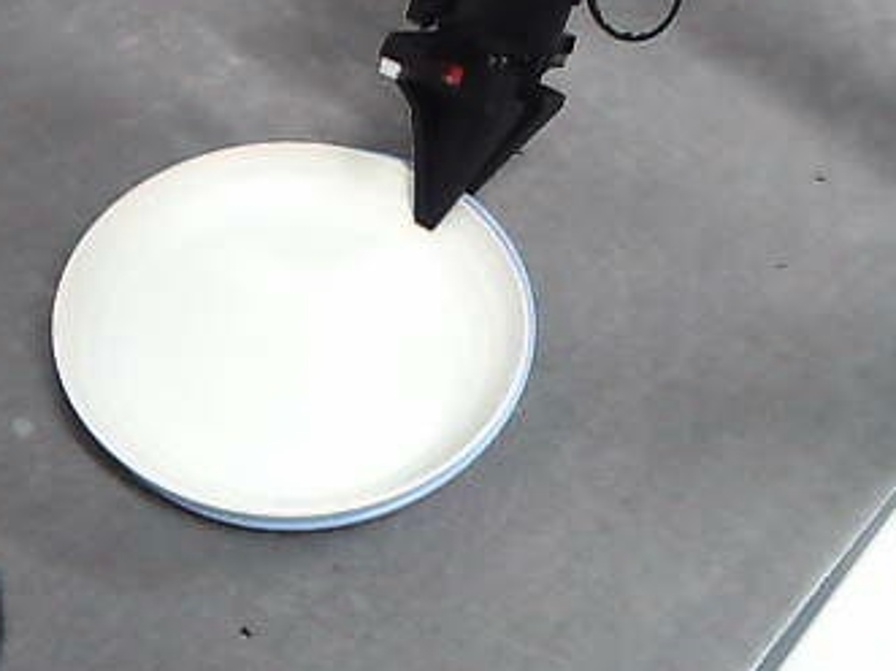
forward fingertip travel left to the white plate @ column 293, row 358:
40.4 cm
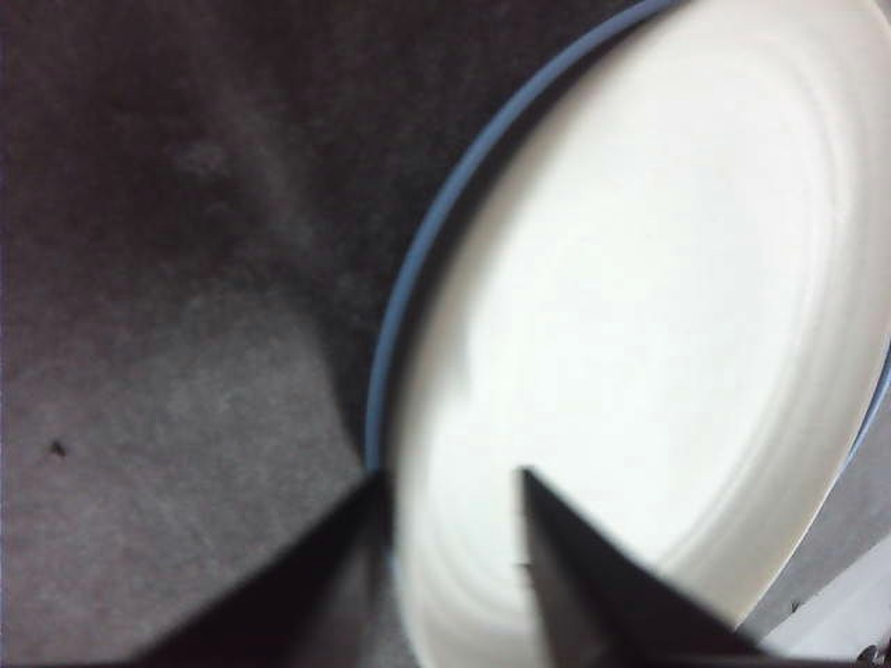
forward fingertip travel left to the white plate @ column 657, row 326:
7.4 cm
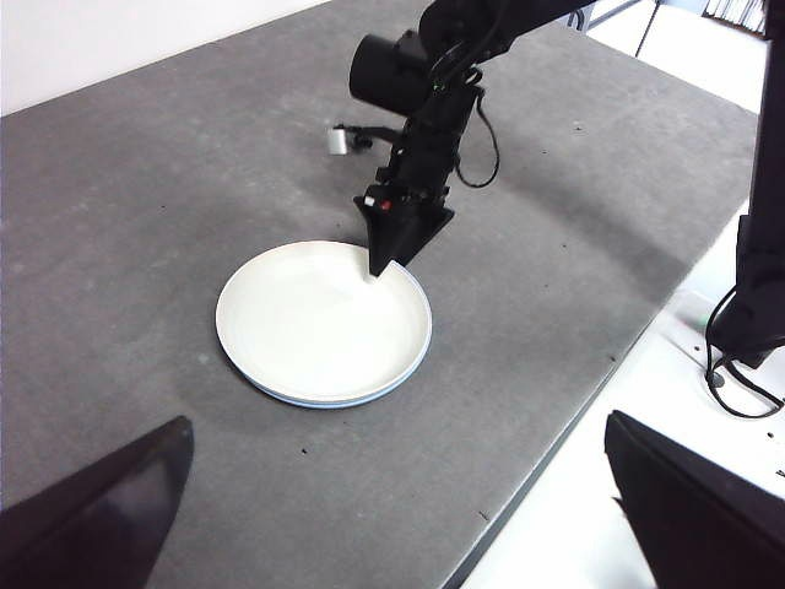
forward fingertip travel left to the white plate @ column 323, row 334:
39.9 cm
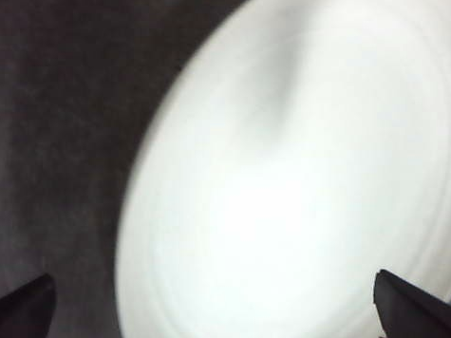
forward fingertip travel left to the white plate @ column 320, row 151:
8.5 cm
